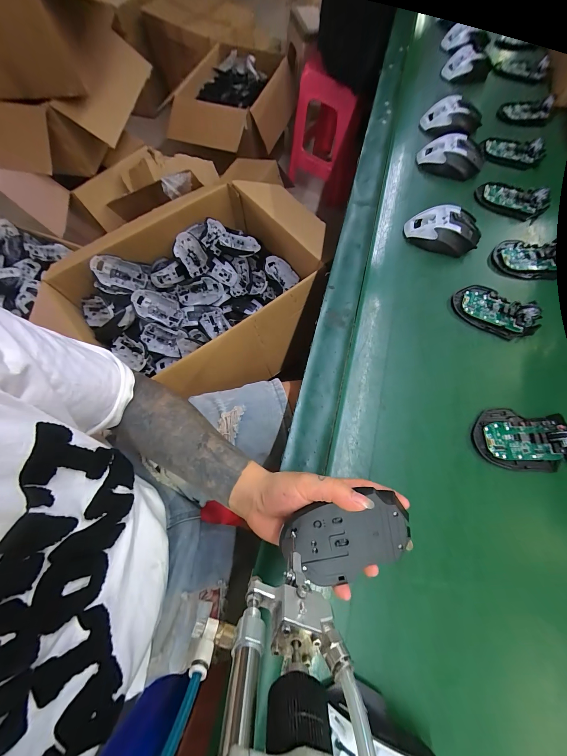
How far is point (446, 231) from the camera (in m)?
0.42
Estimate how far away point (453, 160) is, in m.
0.48
